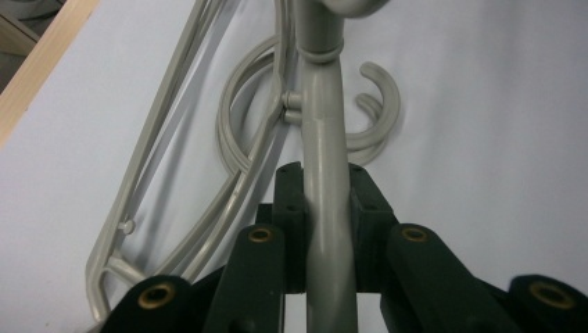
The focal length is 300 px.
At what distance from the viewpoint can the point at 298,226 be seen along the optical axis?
0.079 m

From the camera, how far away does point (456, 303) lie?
5.1 centimetres

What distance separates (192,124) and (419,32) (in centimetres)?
20.4

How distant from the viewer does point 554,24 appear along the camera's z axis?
21.5 cm

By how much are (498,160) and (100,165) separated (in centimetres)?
32.3

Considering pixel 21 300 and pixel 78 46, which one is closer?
pixel 21 300

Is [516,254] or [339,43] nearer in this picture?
[339,43]

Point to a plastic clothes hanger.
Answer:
(326, 139)

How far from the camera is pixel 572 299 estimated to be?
2.16 inches

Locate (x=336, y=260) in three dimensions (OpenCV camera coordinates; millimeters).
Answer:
(11, 25, 80)

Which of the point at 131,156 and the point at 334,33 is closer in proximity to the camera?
the point at 334,33

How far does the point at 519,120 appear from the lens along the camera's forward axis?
0.657 ft

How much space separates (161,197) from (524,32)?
0.307 meters

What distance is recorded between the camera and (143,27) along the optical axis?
1.063 ft

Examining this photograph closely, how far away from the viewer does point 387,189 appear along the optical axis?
8.14 inches

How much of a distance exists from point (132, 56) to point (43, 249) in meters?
0.201

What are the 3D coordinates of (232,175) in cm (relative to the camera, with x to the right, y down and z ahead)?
(-4.7, 0.7, 23.0)

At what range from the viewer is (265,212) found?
9.3 centimetres
